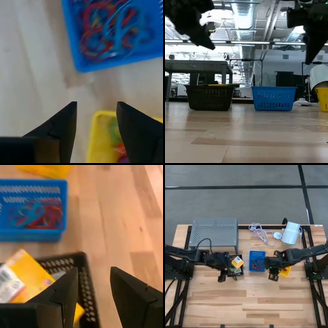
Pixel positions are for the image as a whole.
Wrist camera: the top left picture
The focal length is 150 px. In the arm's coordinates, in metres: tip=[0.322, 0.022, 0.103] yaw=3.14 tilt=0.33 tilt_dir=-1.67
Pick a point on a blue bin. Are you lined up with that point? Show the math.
Blue bin: at (132, 31)
Spot straight below the gripper: (87, 92)
Error right in the image ≈ 0.065 m
Error up in the image ≈ 0.089 m
Image right, in the arm's axes = (cos(yaw), sin(yaw)) = (cos(3.14), sin(3.14)) = (-1.000, 0.002)
Image up, in the arm's axes = (-sin(yaw), cos(yaw)) = (-0.002, -1.000)
Move = error right * image right + error up * image up = 0.065 * (-1.000, 0.002) + 0.089 * (-0.002, -1.000) = (-0.065, -0.089) m
Goal = tip + move = (0.322, 0.022) + (-0.065, -0.089) = (0.257, -0.067) m
Length of the move = sqrt((-0.065)^2 + (-0.089)^2) = 0.110 m
Lined up (within 0.02 m)? 0.110 >= 0.02, so no
